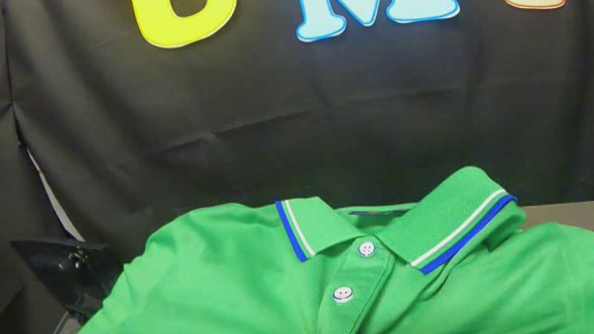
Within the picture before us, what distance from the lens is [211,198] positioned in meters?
0.899

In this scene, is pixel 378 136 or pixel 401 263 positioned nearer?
pixel 401 263

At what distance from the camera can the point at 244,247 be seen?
23.4 cm

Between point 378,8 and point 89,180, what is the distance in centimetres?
92.8

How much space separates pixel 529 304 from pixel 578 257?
0.173ft

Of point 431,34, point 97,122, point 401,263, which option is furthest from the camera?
point 97,122

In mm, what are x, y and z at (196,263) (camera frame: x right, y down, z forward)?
(-77, 80, 228)

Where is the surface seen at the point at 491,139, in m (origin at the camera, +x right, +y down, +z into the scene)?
(0.457, -0.088, 0.689)

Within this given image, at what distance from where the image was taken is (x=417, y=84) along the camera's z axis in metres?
0.684

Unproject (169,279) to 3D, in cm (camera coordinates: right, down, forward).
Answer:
(-9.9, 9.3, 22.4)

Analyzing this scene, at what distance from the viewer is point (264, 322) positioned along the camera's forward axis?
0.171 metres

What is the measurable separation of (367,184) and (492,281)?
677 mm

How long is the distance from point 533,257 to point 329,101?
0.649 metres

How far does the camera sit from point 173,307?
19.6 centimetres

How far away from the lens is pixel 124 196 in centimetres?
89.2

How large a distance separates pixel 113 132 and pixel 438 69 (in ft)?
2.767

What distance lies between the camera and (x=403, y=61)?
66.8 centimetres

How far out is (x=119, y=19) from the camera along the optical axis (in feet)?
2.361

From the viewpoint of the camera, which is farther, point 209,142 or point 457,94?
point 209,142

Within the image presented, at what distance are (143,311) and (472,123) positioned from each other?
2.455 feet

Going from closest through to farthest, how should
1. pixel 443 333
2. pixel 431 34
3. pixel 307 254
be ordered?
pixel 443 333 → pixel 307 254 → pixel 431 34

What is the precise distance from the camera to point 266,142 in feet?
2.690

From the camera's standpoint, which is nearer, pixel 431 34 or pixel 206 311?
pixel 206 311
